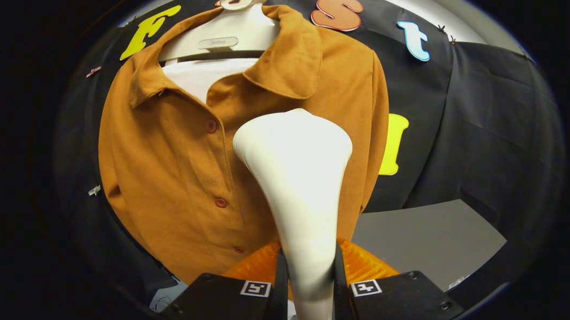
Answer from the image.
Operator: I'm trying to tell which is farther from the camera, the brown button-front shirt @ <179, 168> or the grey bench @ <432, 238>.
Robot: the grey bench
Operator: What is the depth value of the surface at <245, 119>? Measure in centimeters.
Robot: 17.2 centimeters
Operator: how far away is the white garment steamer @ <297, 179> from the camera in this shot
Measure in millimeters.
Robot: 103 millimeters
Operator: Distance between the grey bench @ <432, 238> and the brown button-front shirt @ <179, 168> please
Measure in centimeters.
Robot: 50.9 centimeters
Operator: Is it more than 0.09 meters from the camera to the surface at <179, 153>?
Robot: yes
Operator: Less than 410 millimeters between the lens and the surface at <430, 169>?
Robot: no
